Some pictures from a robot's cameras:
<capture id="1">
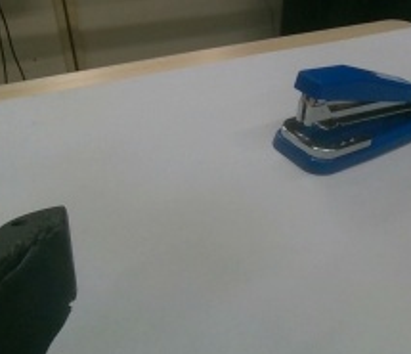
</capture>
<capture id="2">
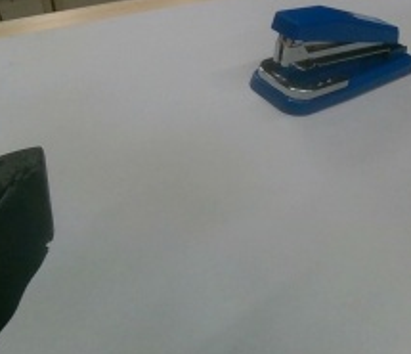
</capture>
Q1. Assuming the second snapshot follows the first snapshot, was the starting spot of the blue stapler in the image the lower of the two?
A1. yes

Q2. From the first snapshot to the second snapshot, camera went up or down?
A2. down

